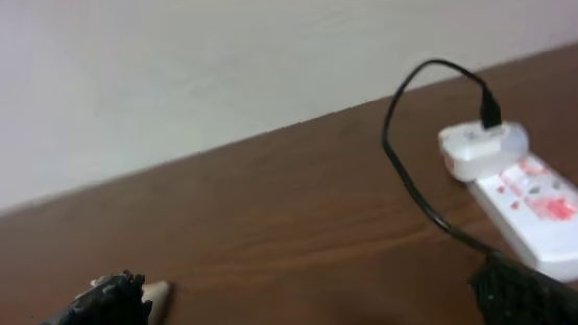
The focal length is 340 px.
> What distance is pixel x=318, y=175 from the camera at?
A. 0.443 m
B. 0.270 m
A.
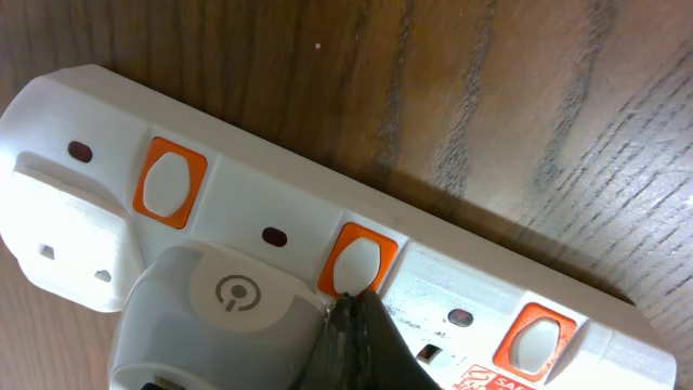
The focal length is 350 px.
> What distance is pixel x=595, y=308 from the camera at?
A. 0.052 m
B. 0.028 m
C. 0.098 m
C.
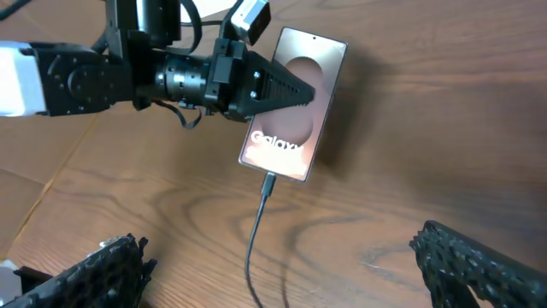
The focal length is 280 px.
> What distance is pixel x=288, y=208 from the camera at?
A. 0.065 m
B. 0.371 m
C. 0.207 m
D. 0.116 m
B.
